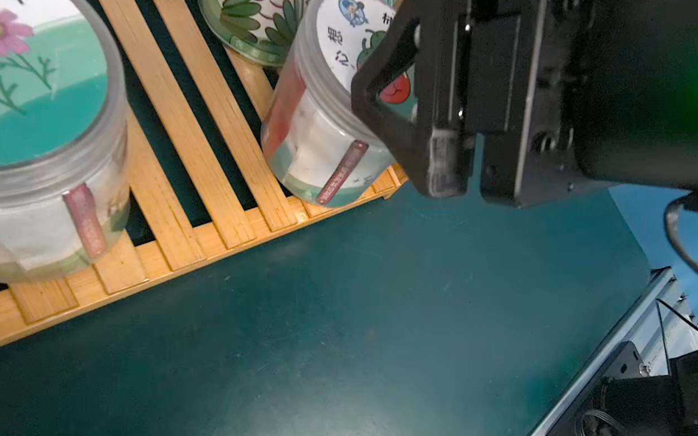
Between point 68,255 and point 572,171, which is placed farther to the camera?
point 68,255

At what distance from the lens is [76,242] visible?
16.0cm

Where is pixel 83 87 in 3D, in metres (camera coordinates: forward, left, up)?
(0.130, 0.083, 0.037)

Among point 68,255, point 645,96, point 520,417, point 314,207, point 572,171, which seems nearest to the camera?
point 645,96

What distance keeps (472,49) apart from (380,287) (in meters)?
0.187

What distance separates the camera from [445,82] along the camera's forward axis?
12.9 cm

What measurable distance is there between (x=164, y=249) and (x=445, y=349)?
21.0 cm

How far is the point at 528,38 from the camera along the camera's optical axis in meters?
0.108

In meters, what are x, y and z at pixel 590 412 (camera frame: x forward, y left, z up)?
(0.318, -0.228, -0.171)

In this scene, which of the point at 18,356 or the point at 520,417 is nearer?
the point at 18,356

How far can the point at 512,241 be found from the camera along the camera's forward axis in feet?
1.224

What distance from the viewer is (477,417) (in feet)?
0.907

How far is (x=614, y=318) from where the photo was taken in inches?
16.35

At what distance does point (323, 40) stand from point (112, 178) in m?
0.109

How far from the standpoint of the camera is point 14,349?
176 mm

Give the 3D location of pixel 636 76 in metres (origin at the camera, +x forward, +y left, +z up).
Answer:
(0.101, -0.077, 0.035)

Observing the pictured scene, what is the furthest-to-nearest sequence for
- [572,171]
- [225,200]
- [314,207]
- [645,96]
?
[314,207]
[225,200]
[572,171]
[645,96]

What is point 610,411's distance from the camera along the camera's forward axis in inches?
12.71

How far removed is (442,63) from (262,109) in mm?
167

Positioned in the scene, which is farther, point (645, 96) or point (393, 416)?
point (393, 416)

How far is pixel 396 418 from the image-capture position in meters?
0.246

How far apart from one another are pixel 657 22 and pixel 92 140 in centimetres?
16.5

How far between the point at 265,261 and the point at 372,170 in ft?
0.291
